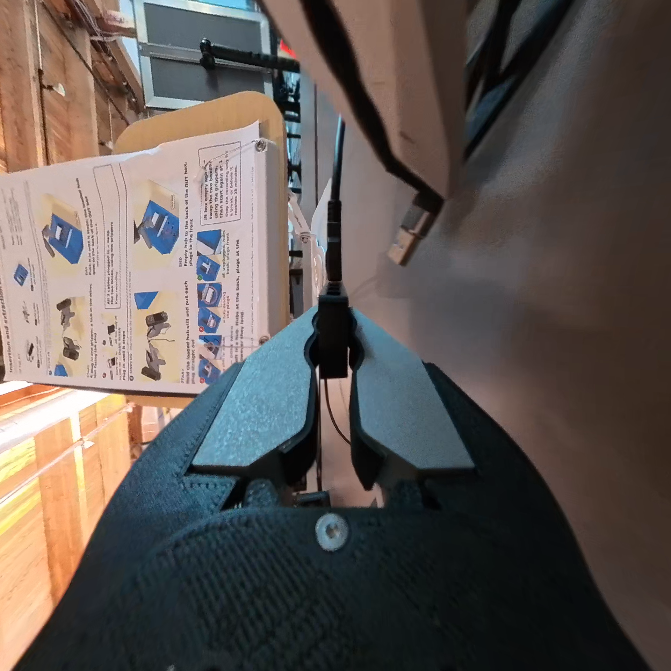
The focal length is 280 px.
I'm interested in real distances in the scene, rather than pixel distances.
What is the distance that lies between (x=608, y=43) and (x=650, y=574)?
0.14 metres

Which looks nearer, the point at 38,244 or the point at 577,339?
the point at 577,339

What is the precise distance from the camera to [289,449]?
68 millimetres

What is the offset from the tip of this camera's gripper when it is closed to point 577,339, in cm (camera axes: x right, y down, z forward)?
(7.6, 1.6, -6.4)

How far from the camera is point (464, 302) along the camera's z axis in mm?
136

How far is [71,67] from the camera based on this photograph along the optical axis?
13.229 feet

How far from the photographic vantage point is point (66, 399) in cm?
270.9

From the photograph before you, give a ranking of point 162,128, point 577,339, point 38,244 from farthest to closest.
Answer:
point 38,244, point 162,128, point 577,339

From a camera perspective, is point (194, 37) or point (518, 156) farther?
point (194, 37)

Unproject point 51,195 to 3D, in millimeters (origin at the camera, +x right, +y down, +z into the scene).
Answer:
(-365, -180, 362)

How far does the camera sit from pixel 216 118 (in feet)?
1.01

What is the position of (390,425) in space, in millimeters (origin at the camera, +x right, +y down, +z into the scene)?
(14, 24, 74)

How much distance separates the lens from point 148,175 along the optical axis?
0.33 m

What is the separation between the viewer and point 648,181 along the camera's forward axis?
7.2cm

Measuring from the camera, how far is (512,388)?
0.11 meters

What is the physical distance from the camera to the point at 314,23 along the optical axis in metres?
0.08

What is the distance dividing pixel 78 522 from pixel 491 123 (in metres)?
5.27

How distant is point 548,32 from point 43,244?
0.54 m

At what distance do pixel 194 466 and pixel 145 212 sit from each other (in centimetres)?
37.3

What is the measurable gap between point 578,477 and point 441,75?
0.12 m

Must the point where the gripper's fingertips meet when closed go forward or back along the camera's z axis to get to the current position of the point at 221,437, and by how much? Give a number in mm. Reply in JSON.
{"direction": "back", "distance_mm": 82}

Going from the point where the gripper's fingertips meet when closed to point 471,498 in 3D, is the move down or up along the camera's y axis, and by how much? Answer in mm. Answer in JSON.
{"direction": "down", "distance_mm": 49}

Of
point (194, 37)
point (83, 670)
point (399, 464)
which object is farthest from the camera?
point (194, 37)

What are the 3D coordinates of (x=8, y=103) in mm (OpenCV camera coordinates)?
(-3515, -2497, 3027)

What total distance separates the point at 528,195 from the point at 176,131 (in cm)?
38.1

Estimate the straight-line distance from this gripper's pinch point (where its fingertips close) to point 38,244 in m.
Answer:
0.47

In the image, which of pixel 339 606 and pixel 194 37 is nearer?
pixel 339 606
